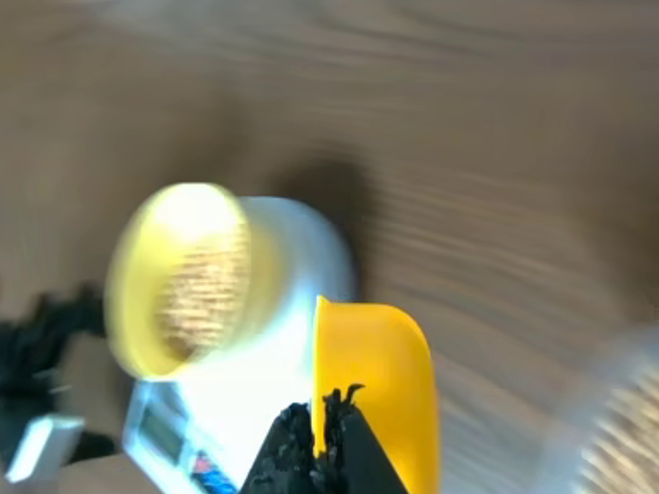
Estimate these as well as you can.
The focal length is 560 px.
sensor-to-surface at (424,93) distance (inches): 14
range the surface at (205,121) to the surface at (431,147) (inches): 9
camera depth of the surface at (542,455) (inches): 10
